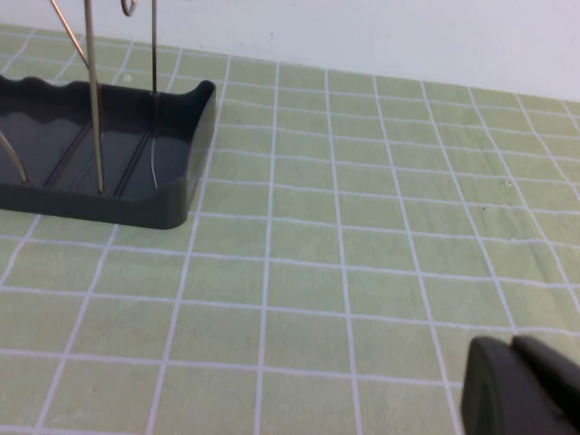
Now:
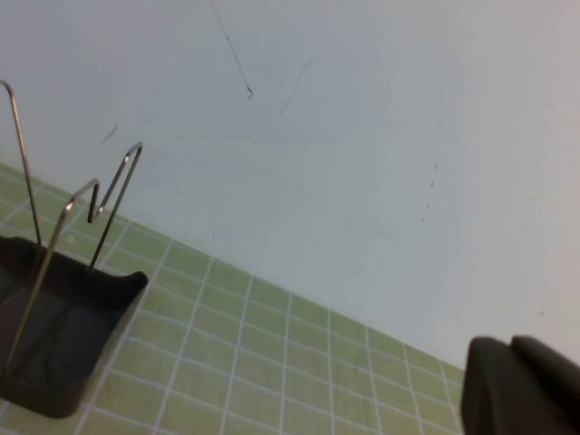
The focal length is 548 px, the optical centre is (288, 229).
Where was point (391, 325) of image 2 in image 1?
[496, 77]
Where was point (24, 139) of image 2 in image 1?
out of view
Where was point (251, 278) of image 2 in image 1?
[326, 72]
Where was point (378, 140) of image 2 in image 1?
out of view
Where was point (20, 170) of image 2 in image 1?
[60, 30]
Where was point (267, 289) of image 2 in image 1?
[347, 78]
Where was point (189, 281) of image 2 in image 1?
[261, 89]
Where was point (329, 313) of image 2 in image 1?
[422, 84]
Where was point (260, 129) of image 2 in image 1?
out of view
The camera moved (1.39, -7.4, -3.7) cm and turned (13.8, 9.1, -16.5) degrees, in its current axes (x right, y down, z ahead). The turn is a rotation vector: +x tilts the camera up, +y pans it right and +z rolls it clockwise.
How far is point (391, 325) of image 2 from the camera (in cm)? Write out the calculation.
Same point in image 1: (496, 77)
Lens distortion: small
Corrected for the turn = (496, 77) rotated by (-13.8, -9.1, 16.5) degrees = (412, 263)
Parallax in y = 263 - 325 = -62 px
Pixels from centre = 263 - 229 = 34 px
Depth = (focal length × move down - pixels from centre × move ahead) / parallax = (548 × (-7.4) - 34 × (-3.7)) / (-62) = (-4055.2 - (-125.8)) / (-62) = -3929.4 / (-62) = 63.4 cm
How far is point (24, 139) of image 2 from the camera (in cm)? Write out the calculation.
Same point in image 1: out of view, so can't triangulate
Depth by eye ≈ 57.6 cm
